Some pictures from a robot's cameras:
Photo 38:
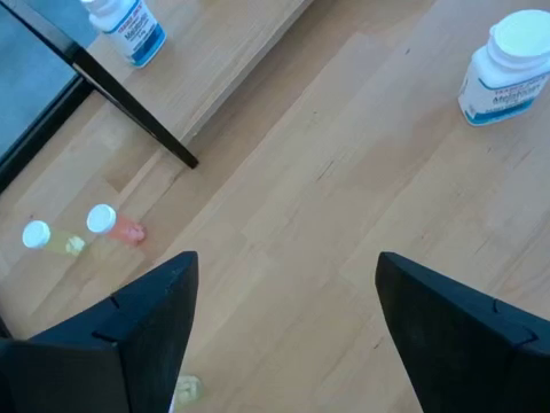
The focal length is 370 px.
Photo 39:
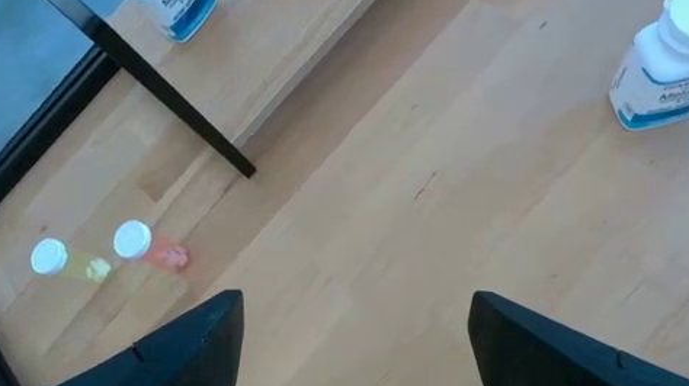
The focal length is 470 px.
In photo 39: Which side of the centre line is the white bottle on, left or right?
Right.
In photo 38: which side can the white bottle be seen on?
Right.
